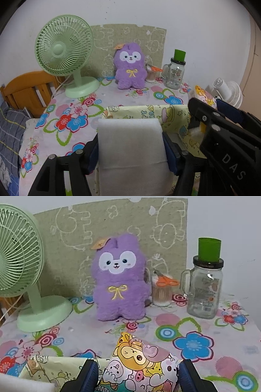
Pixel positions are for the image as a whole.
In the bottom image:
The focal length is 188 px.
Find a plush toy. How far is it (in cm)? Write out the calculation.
Location: (120, 281)
Opposite edges: (94, 279), (144, 275)
Size in pixels = √((144 - 94)² + (279 - 275)²) = 50 px
Real size ≈ 11.9 cm
Depth = focal length · real size / size in pixels = 188 · 11.9 / 50 = 44.7 cm
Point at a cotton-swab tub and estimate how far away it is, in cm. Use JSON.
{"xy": [162, 293], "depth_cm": 47.8}
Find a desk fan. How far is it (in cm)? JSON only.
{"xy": [4, 260], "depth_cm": 29.1}
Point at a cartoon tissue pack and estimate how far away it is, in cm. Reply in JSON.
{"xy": [140, 382], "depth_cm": 10.7}
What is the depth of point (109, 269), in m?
0.43
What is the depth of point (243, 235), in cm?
45.5
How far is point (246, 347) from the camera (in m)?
0.34
